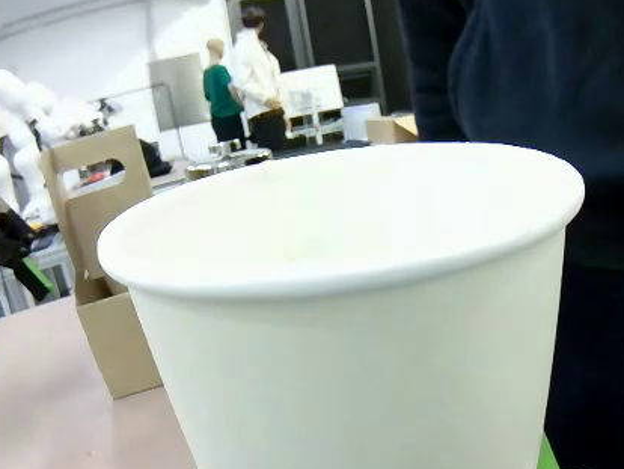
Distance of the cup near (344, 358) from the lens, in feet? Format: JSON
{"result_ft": 0.2}
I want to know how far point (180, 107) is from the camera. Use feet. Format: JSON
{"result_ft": 18.8}
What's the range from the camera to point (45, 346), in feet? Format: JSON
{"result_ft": 2.0}
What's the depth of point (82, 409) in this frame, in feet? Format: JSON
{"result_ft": 1.4}
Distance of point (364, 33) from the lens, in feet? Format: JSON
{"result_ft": 20.2}
